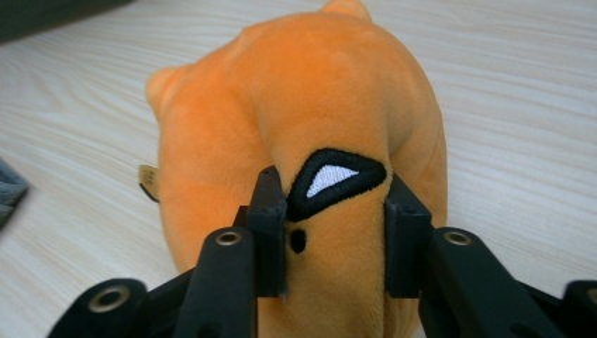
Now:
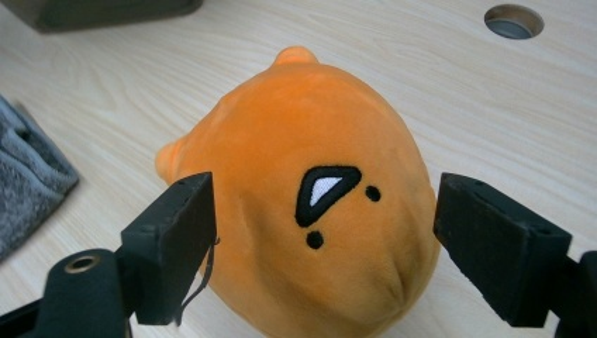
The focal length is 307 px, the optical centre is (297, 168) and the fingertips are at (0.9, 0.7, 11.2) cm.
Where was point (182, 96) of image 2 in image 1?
[132, 83]
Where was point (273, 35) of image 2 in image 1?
[225, 7]
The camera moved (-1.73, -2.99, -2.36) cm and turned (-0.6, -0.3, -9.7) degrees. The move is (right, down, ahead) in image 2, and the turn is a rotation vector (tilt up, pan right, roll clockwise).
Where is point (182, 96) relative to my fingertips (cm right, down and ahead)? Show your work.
Same point in image 1: (132, 83)
Lens distortion: small
With the camera's turn undone = (132, 83) rotated by (0.6, 0.3, 9.7) degrees = (150, 53)
Shift in y = 53 - 96 = -43 px
Pixels from centre = 53 - 168 = -115 px
Depth = (focal length * move down - pixels from centre * move ahead) / shift = (307 * (-2.99) - (-115) * (-2.36)) / (-43) = (-917.93 - 271.4) / (-43) = -1189.33 / (-43) = 27.7 cm
Right of the camera: about -10.5 cm
Down from the camera: about -6.6 cm
From the fingertips = (right, down, depth) - fingertips = (-10.5, -6.6, 27.7) - (0.9, 0.7, 11.2) = (-11.4, -7.3, 16.5) cm
Would the fingertips close on that exact spot? no
